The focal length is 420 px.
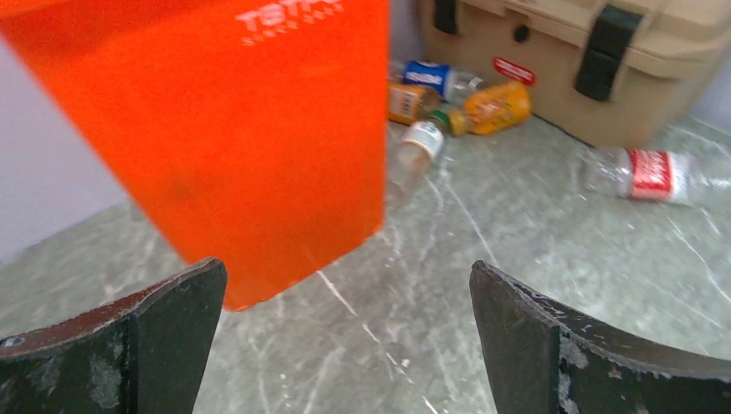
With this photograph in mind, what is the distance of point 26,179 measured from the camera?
54.2 centimetres

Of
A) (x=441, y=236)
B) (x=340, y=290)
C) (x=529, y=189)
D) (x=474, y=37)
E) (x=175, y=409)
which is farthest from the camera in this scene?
(x=474, y=37)

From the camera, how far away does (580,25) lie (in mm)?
507

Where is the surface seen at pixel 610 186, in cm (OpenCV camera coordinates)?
(31.6, -2.6, 54.4)

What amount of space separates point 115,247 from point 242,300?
0.738 ft

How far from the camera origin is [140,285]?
1.719ft

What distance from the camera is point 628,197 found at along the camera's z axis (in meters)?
0.546

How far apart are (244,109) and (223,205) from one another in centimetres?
9.3

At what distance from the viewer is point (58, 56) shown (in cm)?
23.1

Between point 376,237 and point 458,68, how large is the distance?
0.363 meters

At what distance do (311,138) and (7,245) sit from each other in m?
0.497

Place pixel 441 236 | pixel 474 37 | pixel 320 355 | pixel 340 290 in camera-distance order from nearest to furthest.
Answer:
1. pixel 320 355
2. pixel 340 290
3. pixel 441 236
4. pixel 474 37

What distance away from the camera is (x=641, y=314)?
0.450 m

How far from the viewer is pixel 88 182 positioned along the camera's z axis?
58.9 cm

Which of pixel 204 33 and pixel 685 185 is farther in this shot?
pixel 685 185

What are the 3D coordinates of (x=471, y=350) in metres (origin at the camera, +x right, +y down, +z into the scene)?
(0.111, 0.150, 0.438)

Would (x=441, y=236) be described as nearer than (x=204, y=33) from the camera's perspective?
No

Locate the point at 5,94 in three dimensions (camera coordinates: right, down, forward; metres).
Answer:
(-0.413, -0.129, 0.483)

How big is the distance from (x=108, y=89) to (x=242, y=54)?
8.6cm

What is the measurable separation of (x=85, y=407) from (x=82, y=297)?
54.3 centimetres

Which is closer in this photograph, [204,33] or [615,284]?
[204,33]

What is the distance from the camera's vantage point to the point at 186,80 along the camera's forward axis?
0.910ft

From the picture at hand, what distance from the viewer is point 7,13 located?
0.648 ft
